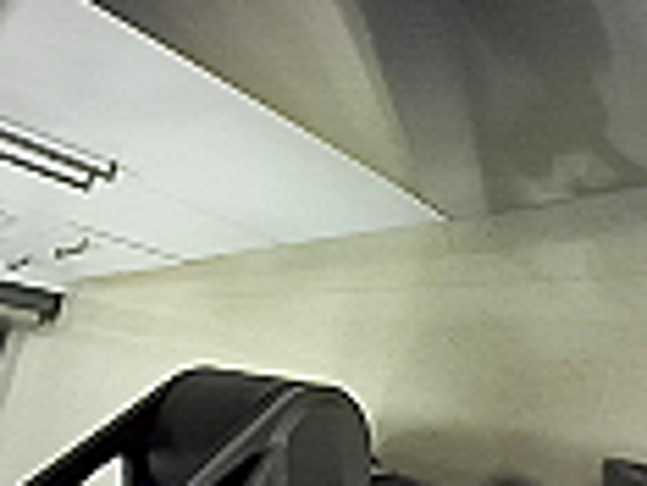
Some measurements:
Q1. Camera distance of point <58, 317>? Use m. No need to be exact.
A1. about 2.63 metres

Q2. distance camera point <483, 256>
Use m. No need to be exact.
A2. about 0.92 metres

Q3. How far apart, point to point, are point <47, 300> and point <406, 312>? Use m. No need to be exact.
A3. about 2.22 metres

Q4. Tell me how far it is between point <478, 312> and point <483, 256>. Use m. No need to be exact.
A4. about 0.11 metres

